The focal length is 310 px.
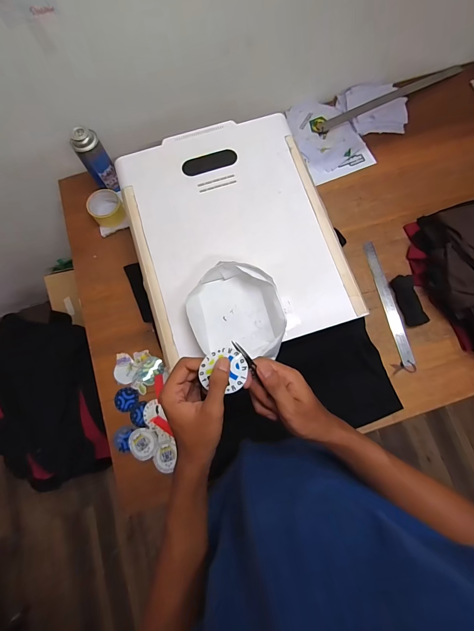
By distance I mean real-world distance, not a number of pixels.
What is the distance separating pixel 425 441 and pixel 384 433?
0.172 metres

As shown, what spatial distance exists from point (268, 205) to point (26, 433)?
0.836 m

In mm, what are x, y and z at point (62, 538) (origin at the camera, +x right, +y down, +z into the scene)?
(-773, 988, 1351)

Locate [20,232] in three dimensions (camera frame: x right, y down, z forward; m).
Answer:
(-1.158, -0.443, 1.635)

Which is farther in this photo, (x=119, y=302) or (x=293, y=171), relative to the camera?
(x=119, y=302)

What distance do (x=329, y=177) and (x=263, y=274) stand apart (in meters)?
0.477

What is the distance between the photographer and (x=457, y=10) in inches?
33.82

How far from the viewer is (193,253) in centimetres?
62.7

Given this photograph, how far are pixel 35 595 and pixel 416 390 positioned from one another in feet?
5.627

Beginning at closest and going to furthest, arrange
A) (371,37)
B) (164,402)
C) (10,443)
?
1. (164,402)
2. (10,443)
3. (371,37)

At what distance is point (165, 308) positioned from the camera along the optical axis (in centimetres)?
59.6

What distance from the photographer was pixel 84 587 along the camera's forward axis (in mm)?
1324

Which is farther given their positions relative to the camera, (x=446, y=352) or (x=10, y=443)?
(x=10, y=443)

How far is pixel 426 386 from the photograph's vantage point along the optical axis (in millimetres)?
715

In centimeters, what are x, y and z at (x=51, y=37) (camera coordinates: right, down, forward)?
(-36.6, -55.2, 60.5)

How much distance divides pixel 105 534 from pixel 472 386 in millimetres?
1546

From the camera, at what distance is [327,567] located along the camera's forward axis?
27.5cm

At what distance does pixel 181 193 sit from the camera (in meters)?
0.653

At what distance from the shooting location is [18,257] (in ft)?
5.414

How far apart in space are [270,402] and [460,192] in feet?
2.946

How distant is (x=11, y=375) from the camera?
79.3cm

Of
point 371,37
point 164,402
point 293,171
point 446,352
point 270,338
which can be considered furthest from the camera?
point 371,37
